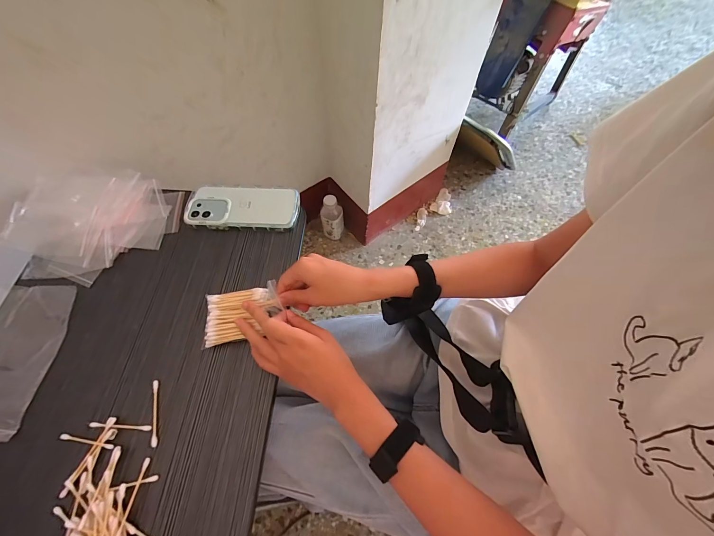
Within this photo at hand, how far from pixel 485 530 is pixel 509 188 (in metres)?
1.133

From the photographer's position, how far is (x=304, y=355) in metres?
0.328

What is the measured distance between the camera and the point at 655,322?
0.729 ft

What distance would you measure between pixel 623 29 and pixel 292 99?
2.039 m

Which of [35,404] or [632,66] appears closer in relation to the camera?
[35,404]

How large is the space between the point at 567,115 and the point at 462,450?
4.949 feet

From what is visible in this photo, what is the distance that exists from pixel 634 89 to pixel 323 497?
1.989 meters

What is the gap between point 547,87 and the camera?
1.436 metres

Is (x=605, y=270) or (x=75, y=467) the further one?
(x=75, y=467)

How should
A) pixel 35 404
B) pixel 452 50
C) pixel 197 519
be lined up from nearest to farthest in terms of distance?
pixel 197 519 < pixel 35 404 < pixel 452 50

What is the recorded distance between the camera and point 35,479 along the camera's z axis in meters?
0.321

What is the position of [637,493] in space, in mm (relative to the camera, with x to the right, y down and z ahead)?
(212, 170, 229)

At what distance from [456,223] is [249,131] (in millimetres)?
726

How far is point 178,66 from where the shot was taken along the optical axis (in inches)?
19.49

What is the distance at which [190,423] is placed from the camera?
0.348 meters

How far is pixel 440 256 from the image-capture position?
3.310 ft

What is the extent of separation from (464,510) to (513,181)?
1155 millimetres

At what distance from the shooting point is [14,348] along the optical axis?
0.381m

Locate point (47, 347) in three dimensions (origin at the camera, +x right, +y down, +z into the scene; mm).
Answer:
(-388, 100, 381)

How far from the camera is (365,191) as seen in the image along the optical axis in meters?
0.832

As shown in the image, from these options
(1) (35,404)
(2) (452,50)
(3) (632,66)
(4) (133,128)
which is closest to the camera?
(1) (35,404)

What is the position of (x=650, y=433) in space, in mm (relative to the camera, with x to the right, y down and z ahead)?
(203, 114, 210)

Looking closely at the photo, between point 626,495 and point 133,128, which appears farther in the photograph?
point 133,128
